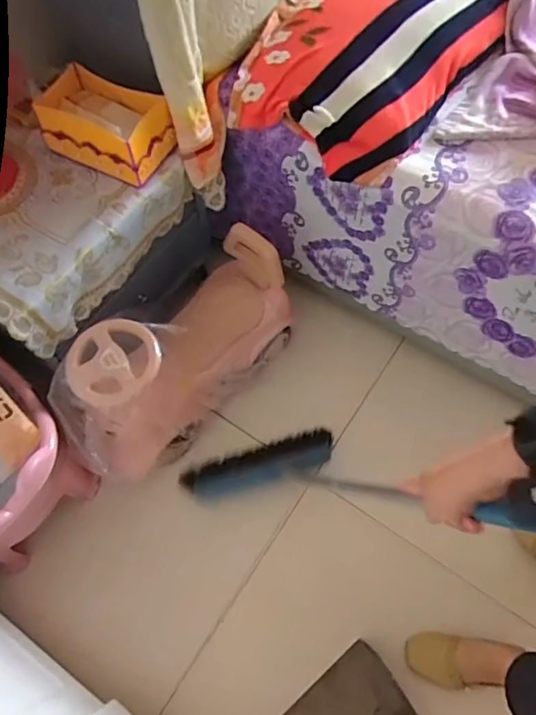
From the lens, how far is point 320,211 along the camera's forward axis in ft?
3.585

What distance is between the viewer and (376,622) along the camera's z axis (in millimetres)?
1130

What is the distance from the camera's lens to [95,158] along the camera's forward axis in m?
0.919

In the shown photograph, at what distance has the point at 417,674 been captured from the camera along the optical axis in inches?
39.56

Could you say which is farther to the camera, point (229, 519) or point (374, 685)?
point (229, 519)

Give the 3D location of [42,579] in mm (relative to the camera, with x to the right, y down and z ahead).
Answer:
(-443, 437, 1019)

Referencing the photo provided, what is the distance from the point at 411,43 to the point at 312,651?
1257 millimetres

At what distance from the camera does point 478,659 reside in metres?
0.980

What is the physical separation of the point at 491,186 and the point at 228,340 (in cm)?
57.9

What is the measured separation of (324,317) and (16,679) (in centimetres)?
92.0

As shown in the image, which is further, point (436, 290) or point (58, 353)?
point (436, 290)

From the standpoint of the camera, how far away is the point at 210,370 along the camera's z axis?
1.068 metres

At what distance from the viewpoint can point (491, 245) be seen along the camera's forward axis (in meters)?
0.924

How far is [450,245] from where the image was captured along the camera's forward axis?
3.170ft

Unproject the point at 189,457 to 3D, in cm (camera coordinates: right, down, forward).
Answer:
(-18.1, 23.0, 118.9)

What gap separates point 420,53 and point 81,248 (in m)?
0.779

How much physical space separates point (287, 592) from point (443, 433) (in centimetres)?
49.6

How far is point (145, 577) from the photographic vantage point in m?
1.083

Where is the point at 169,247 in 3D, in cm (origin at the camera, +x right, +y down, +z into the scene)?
(-24.0, -26.9, 126.2)

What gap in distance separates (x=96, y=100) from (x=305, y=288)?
634mm
